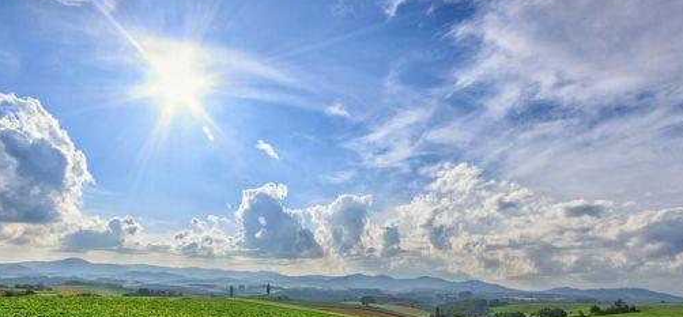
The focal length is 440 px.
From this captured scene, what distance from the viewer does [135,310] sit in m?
51.4

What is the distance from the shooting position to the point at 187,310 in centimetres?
6116

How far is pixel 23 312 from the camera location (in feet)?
124

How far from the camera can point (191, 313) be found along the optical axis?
2260 inches

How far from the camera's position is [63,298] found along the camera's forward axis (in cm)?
6419

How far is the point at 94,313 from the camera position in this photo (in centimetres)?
4325

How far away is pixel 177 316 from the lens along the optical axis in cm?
5030
